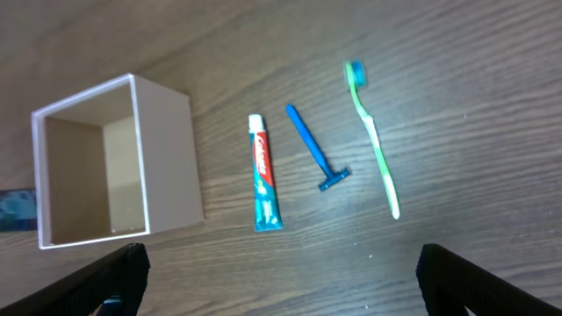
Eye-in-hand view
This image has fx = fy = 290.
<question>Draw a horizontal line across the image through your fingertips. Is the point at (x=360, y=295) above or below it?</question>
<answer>below</answer>
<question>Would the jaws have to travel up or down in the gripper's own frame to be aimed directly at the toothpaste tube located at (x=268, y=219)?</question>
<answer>down</answer>
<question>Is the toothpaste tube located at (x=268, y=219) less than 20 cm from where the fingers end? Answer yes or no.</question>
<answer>no</answer>
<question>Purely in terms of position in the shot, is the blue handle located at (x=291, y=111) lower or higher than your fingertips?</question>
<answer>higher</answer>
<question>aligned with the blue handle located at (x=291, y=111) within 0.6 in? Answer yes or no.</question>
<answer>no</answer>
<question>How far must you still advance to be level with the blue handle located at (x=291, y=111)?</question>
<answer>0.277 m</answer>
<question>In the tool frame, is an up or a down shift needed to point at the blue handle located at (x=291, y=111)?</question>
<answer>down</answer>
